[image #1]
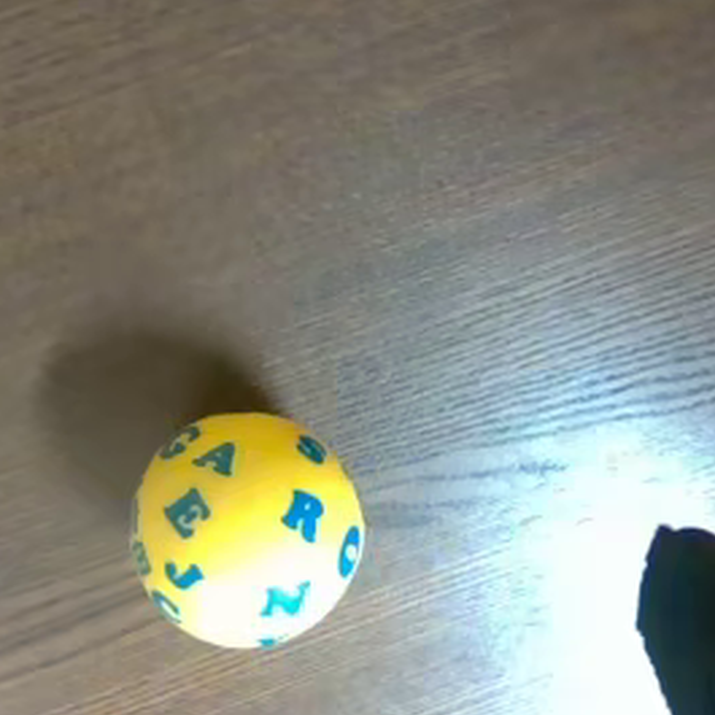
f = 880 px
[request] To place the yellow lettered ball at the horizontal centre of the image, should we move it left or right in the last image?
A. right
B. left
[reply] A
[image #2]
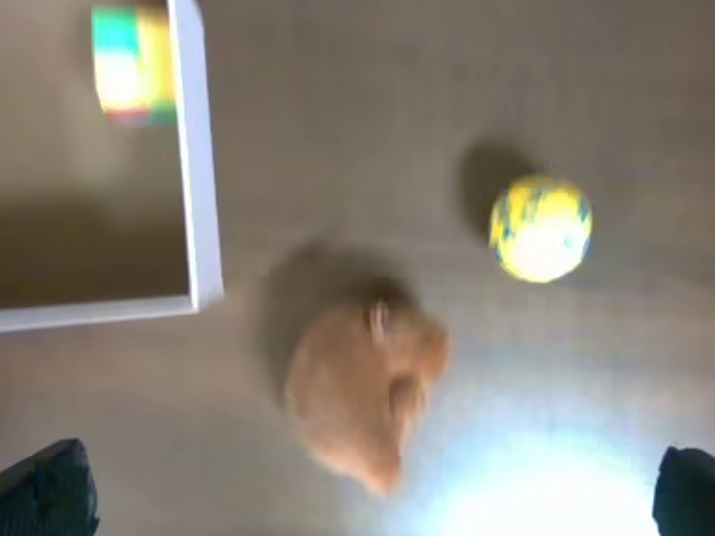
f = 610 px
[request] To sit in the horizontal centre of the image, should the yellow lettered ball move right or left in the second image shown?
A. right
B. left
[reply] B
